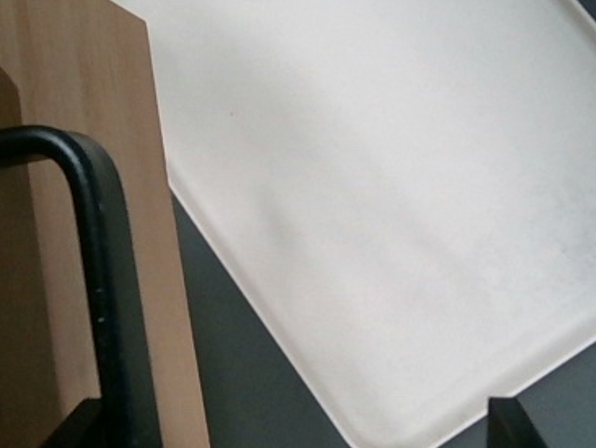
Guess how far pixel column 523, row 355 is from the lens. Close to 14.8 inches.
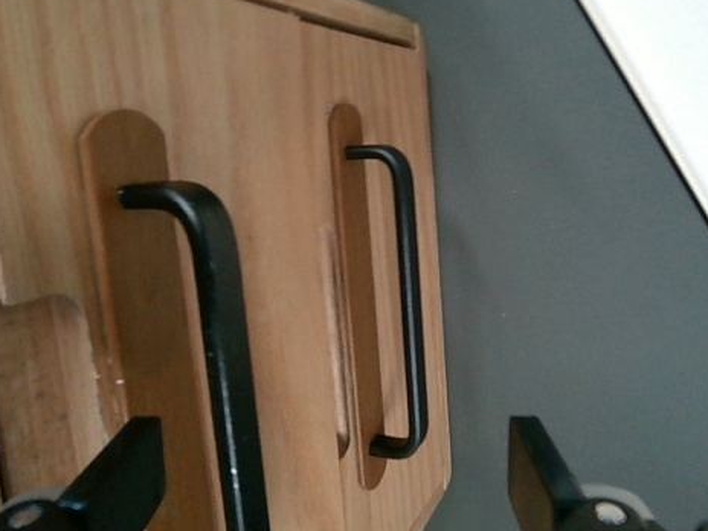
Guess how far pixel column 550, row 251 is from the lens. Close to 15.6 inches.
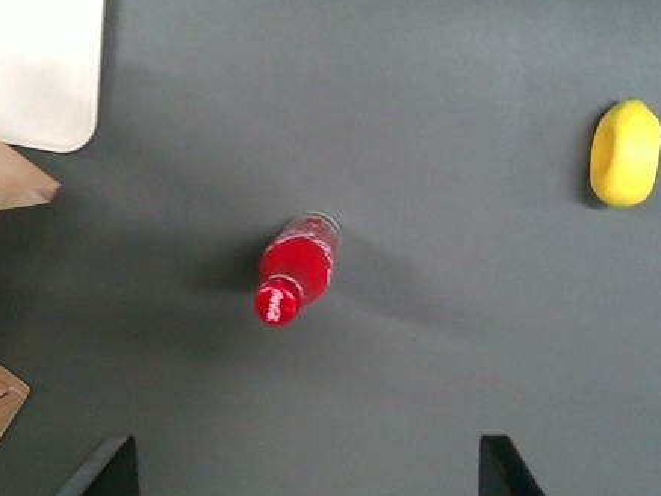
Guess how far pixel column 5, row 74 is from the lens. Close to 20.9 inches.
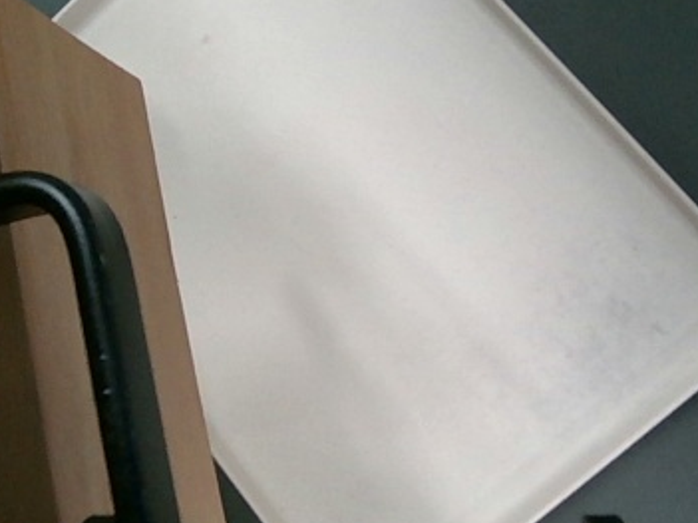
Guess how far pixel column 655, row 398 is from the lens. Close to 14.4 inches.
